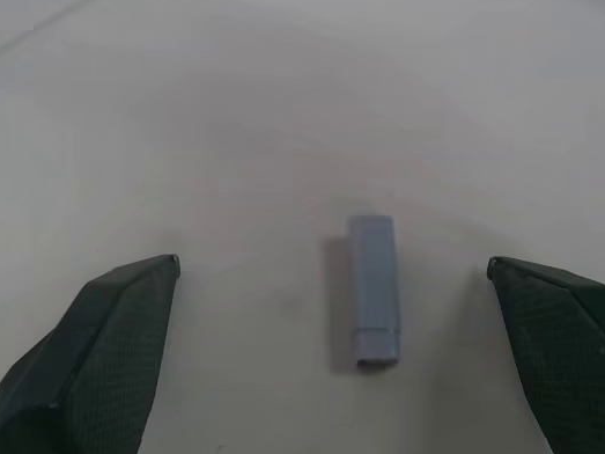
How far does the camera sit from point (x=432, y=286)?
10.4 centimetres
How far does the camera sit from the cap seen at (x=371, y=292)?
9.8 centimetres
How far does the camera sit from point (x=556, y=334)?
7.6 centimetres
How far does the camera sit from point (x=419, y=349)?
9.7 centimetres
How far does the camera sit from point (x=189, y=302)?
10.2 centimetres
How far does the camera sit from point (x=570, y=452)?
7.1 centimetres
